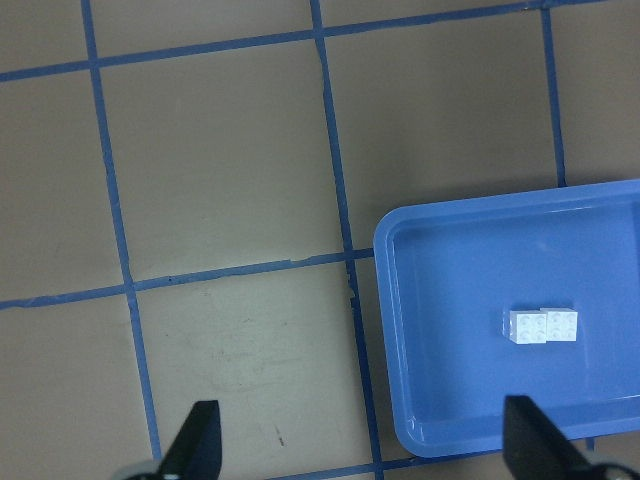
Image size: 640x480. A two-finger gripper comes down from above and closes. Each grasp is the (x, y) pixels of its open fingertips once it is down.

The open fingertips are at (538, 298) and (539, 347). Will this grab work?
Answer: Yes

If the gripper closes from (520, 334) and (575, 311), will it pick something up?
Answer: No

